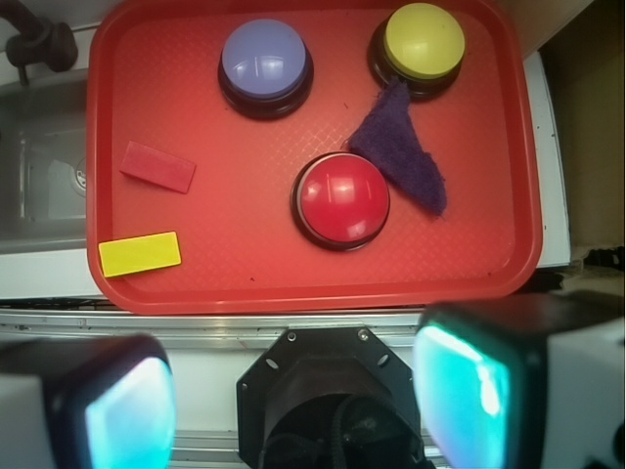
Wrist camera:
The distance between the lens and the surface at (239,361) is 28.4 centimetres.
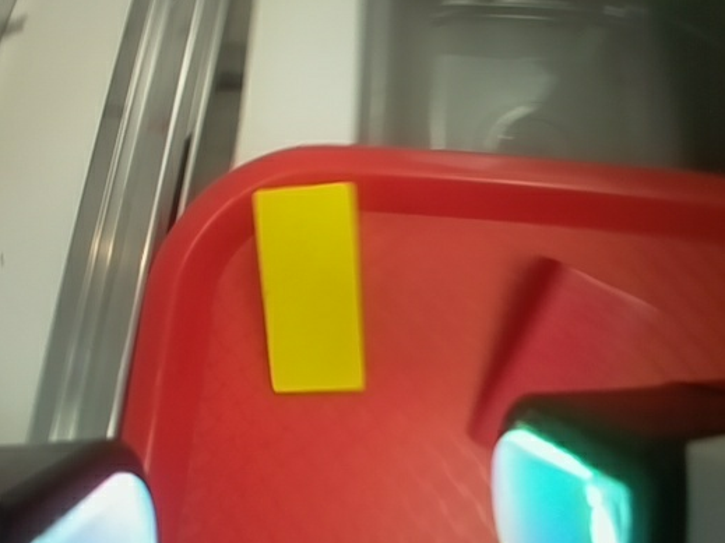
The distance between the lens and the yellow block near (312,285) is 14.1 centimetres.
